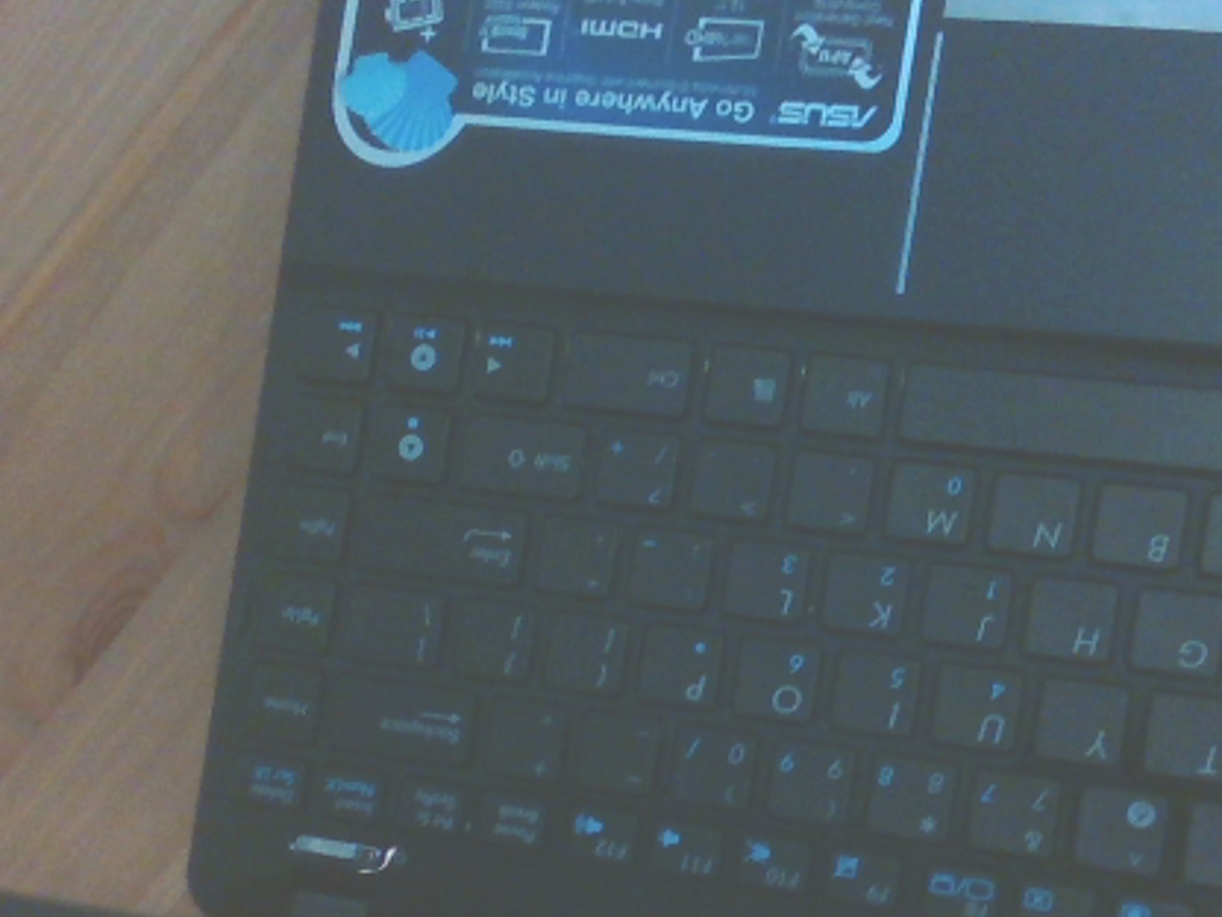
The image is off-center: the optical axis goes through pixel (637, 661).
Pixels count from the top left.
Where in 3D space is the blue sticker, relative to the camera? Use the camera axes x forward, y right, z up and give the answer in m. (0.344, -0.004, 0.118)
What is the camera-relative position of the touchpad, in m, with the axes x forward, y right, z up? (0.322, 0.097, 0.086)
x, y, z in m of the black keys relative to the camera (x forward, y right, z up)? (0.325, 0.056, -0.007)
